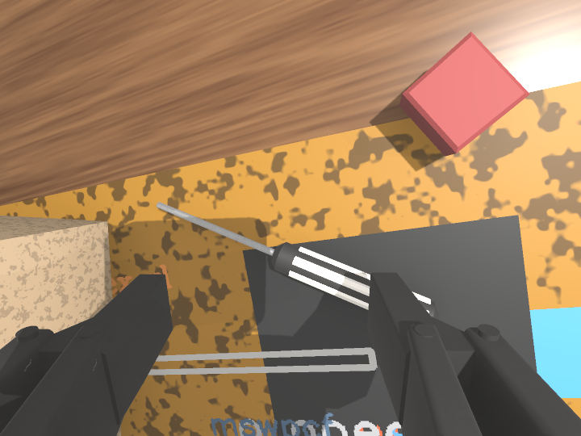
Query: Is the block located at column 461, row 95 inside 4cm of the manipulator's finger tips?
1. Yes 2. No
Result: 2. No
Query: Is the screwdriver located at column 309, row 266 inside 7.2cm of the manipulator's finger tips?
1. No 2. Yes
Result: 2. Yes
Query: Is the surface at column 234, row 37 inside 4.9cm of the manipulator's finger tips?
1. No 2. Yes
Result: 1. No
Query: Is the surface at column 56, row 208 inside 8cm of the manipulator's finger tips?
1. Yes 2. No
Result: 2. No
